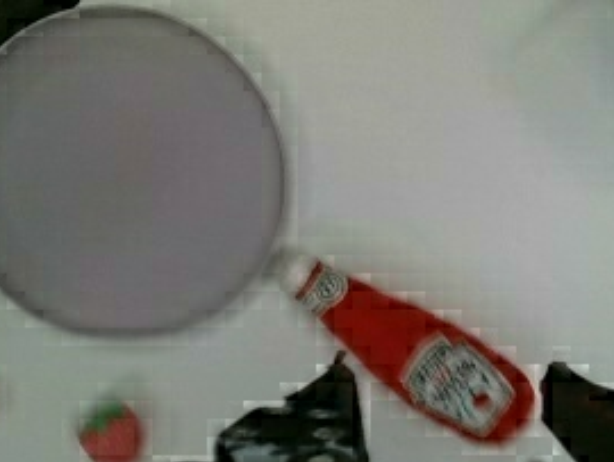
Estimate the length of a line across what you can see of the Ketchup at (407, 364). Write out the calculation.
Actual size ≈ 6.0 cm
Opposite edges: (393, 390), (435, 317)
Size in pixels = √((435 - 393)² + (390 - 317)²) = 84 px
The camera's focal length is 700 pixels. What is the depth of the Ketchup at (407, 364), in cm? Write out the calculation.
Distance = focal length × actual size / size in pixels = 700 × 6.0 / 84 = 50.0 cm
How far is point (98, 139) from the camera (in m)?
0.509
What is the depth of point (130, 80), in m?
0.509
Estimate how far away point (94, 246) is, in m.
0.519
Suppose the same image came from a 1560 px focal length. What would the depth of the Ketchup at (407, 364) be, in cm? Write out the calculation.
Distance = focal length × actual size / size in pixels = 1560 × 6.0 / 84 = 111.4 cm
